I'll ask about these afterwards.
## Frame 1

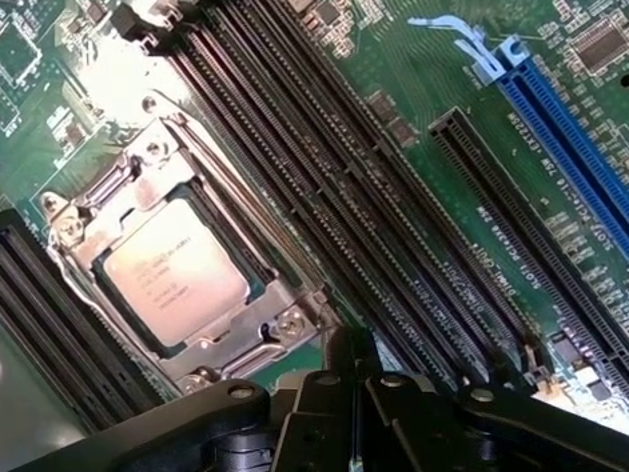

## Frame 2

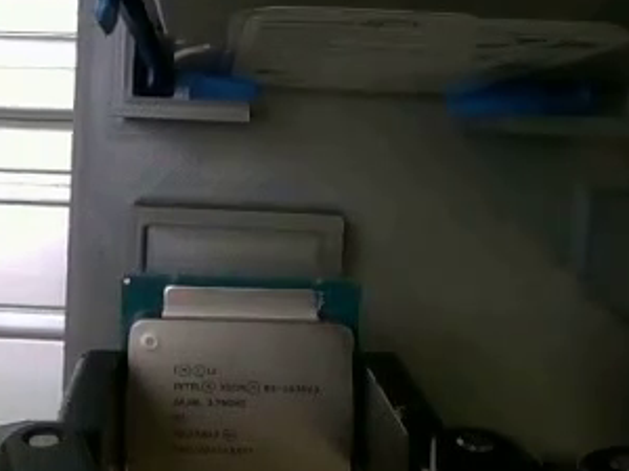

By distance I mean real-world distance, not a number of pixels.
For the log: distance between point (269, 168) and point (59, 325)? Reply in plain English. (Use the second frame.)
Approximately 76 millimeters.
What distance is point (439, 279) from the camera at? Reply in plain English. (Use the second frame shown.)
Roughly 241 millimeters from the viewpoint.
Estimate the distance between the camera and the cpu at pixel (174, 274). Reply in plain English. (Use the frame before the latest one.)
About 169 millimeters from the camera.
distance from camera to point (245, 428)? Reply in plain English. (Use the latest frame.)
The camera is 144 millimeters from point (245, 428).
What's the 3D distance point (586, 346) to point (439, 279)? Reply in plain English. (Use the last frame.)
Around 45 millimeters.
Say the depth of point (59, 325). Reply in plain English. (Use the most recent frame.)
The depth is 236 millimeters.
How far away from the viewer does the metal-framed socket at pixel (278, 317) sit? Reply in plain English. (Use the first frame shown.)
About 165 millimeters.
